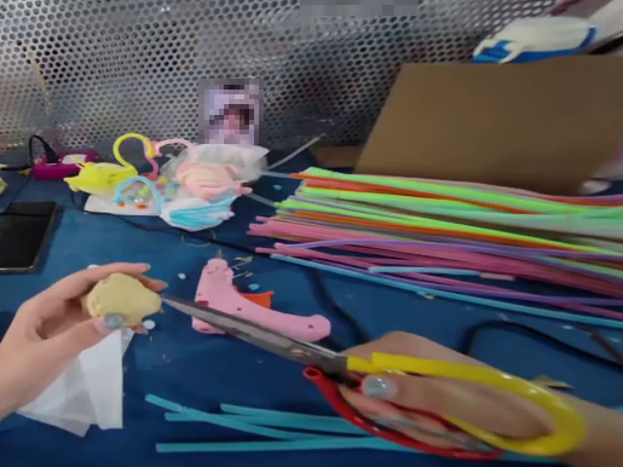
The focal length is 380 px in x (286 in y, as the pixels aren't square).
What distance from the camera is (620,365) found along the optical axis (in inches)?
17.21

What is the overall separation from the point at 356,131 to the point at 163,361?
1.777 feet

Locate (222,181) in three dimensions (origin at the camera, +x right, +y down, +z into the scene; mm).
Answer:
(-98, -86, 488)

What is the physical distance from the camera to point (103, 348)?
0.291 meters

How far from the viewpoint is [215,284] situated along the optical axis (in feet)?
1.233

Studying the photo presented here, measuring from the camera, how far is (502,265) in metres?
0.484

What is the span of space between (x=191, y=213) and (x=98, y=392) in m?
0.258

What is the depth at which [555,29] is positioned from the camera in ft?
1.642

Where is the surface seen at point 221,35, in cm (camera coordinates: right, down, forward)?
(-10.0, -32.8, 48.9)

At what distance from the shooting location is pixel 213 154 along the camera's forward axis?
0.564 meters

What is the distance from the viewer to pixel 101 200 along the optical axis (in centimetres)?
45.8

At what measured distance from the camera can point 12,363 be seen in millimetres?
180

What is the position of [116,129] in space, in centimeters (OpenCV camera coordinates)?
(-27.0, -21.8, 53.5)

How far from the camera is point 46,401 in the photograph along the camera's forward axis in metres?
0.246

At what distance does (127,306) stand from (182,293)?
0.176m
